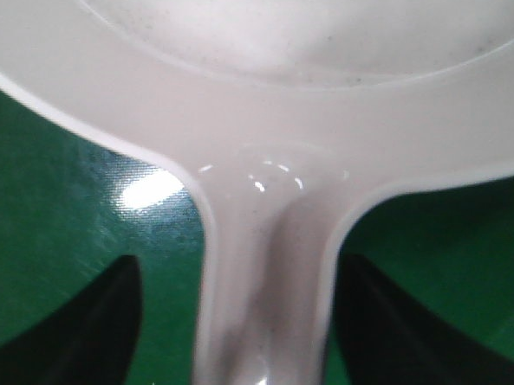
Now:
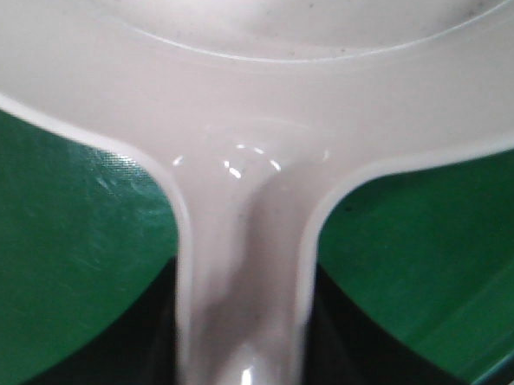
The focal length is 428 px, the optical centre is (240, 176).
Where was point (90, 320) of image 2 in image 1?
hidden
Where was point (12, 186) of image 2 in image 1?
[16, 179]
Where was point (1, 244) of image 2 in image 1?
out of view
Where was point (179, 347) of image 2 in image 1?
on the gripper
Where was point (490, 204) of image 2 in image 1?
out of view
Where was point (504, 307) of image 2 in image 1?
out of view
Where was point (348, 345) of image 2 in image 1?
on the gripper
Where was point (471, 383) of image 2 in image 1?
out of view
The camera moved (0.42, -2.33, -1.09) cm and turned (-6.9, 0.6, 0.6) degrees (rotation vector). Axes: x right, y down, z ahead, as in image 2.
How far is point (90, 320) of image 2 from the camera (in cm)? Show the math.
Match in image 1: hidden, so can't triangulate
Depth by eye ≈ 21.1 cm
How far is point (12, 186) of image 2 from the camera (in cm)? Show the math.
Match in image 1: (16, 179)
Lens distortion: small
With the camera's turn undone = (16, 179) rotated by (6.9, -0.6, -0.6) degrees = (9, 130)
Shift in y = 130 − 186 = -56 px
Pixels from centre = 130 − 176 = -46 px
Depth = (focal length × move down − pixels from centre × move ahead) / shift = (428 × (-2.33) − (-46) × (-1.09)) / (-56) = (-997.24 − 50.14) / (-56) = -1047.38 / (-56) = 18.7 cm
